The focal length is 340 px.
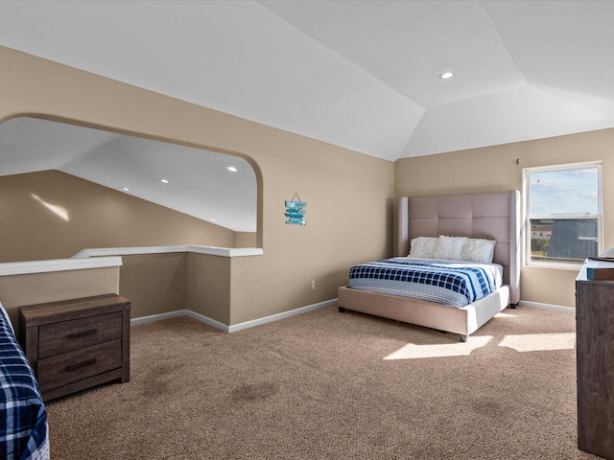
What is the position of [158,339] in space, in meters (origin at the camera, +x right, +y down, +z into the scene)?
(-1.46, 1.08, 3.31)

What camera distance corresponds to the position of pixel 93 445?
1.74 m

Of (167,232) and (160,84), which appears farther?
(167,232)

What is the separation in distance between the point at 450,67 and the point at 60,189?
27.3ft

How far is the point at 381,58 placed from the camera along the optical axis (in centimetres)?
317

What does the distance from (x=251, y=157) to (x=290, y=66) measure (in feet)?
3.30

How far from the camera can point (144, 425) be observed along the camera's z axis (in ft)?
6.28

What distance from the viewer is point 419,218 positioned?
5.34 metres

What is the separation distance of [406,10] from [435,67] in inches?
44.3

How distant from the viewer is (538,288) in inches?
177

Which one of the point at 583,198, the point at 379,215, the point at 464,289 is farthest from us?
the point at 379,215

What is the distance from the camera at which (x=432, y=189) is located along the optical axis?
212 inches

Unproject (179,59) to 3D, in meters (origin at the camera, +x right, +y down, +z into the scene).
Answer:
(-1.02, -1.36, 2.70)

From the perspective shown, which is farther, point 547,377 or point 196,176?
point 196,176

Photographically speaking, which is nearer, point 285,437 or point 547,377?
point 285,437

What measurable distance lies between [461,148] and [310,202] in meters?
2.57

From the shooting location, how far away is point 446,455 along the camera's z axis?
1658mm

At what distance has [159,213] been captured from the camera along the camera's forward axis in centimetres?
934

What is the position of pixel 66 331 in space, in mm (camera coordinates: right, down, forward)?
(-1538, 648, 2160)

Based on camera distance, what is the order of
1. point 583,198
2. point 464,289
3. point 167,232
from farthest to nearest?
point 167,232, point 583,198, point 464,289

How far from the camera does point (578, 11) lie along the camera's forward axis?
1.84 meters

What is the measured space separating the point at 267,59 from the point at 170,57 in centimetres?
80

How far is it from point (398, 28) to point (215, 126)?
1855 millimetres
